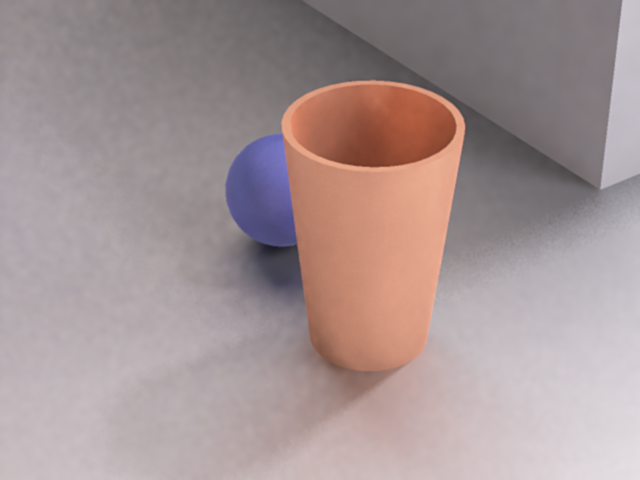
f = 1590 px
Could you estimate how far the spot at [576, 359] is from the camera? Measure in cm. Format: JSON
Answer:
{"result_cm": 61}
Camera distance of the cup at [371, 215]? Measure in cm. Format: JSON
Answer:
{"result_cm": 56}
What's the camera depth reading for the spot at [487, 286]? Measure in cm. Format: JSON
Answer:
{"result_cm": 65}
